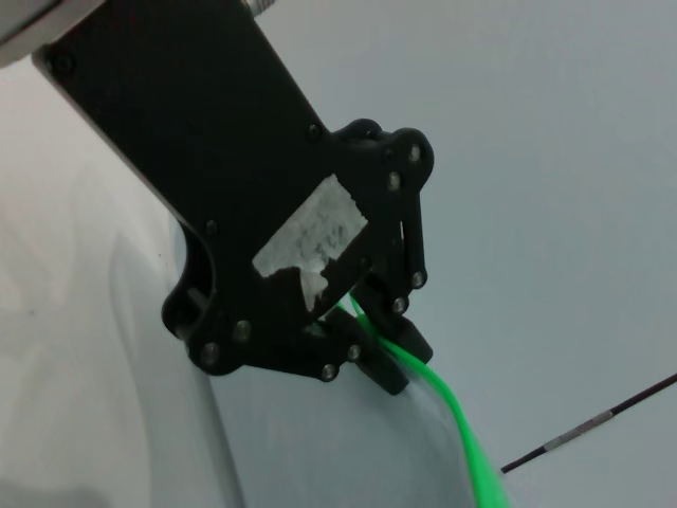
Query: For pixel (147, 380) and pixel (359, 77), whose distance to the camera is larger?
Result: pixel (359, 77)
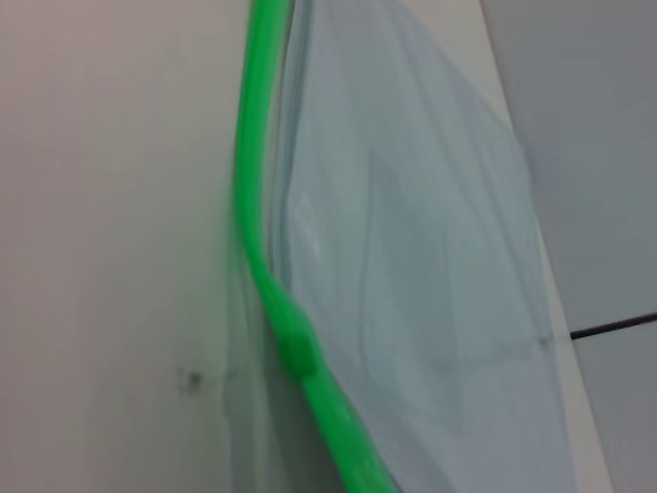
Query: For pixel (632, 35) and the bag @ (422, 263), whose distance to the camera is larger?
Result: pixel (632, 35)
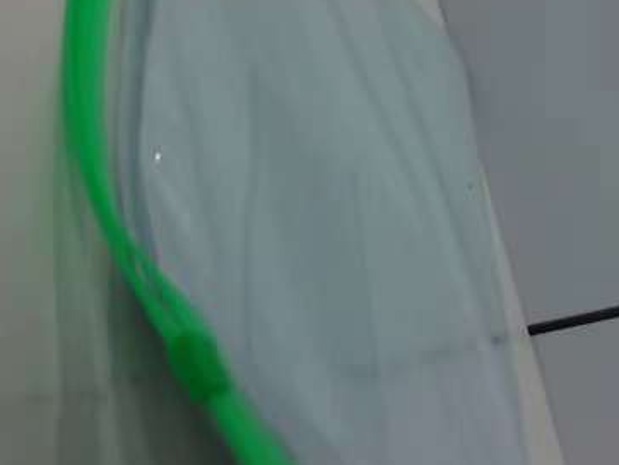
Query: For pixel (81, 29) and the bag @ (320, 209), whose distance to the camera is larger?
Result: the bag @ (320, 209)
